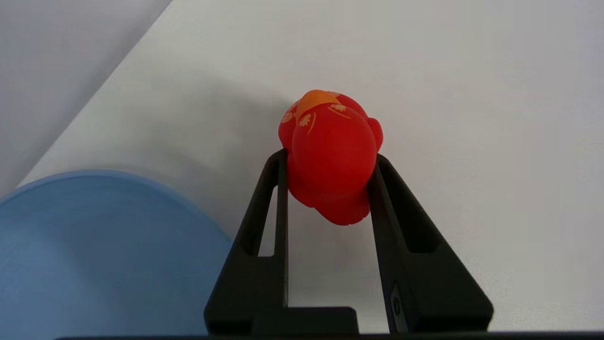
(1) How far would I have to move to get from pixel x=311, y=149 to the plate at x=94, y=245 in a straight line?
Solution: 5.9 inches
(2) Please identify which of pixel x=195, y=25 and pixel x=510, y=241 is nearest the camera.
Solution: pixel x=510, y=241
